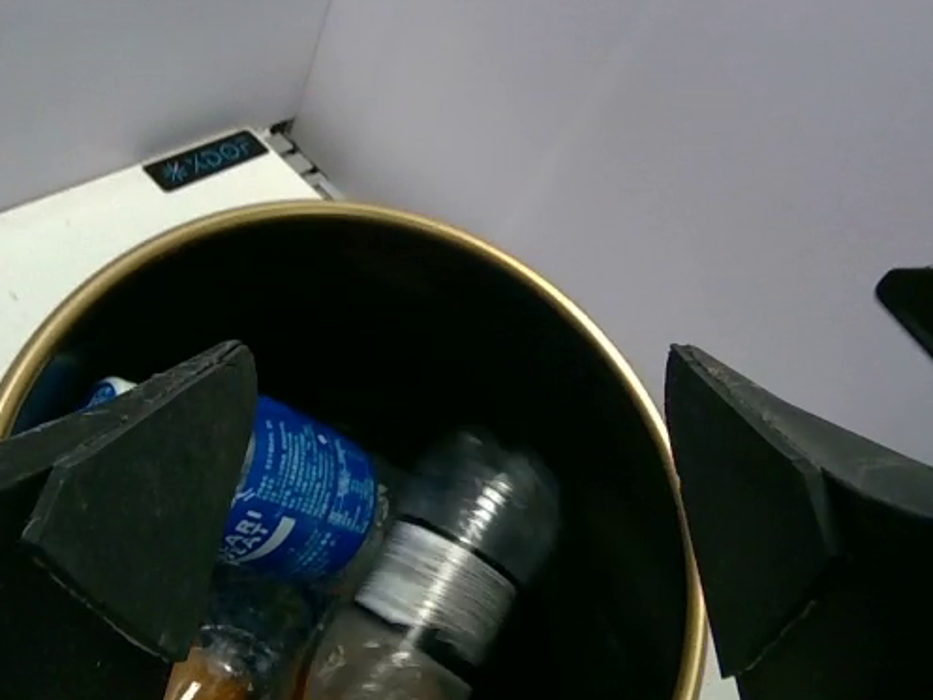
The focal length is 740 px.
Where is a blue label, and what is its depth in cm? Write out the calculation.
Pixel: (303, 509)
Endpoints: (285, 577), (324, 428)
Apparent span = sqrt((324 - 285)^2 + (577 - 428)^2) = 154 px
Physical span ≈ 5.7 cm
Distance = focal length * physical span / apparent span = 740 * 5.7 / 154 = 27.4 cm
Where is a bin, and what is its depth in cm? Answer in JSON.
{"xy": [391, 325], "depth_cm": 32.4}
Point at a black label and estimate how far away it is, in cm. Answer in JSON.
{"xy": [183, 167], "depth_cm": 61.8}
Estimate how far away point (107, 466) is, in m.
0.092
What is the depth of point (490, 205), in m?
0.630
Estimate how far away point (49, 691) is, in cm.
8.2
